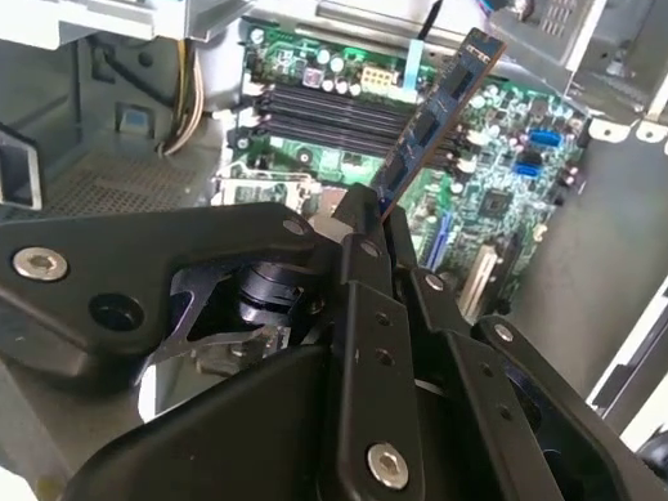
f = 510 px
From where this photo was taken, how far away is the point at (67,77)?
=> 328 mm
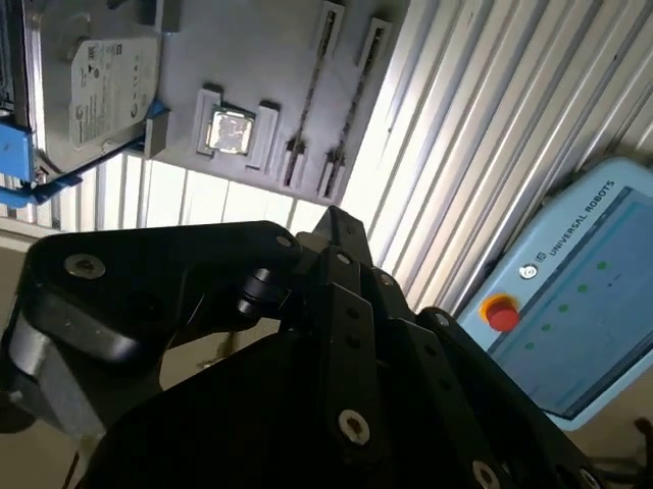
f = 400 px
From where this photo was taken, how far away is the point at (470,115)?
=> 345 mm
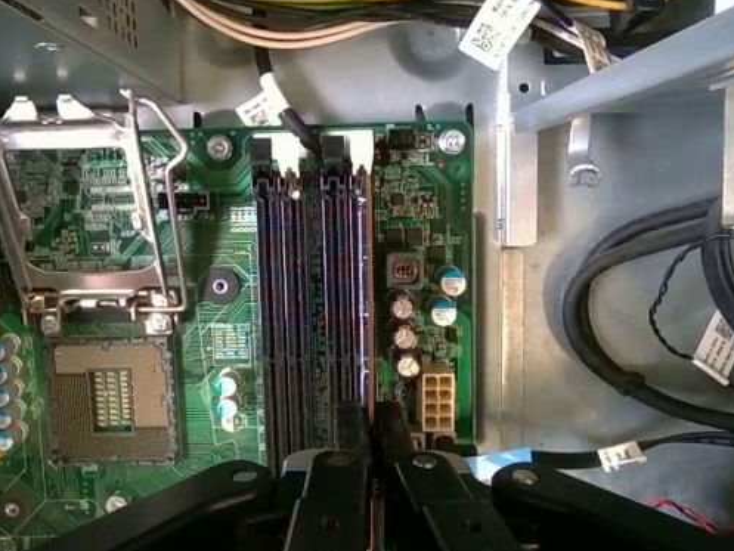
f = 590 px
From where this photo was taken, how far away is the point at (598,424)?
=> 209 mm
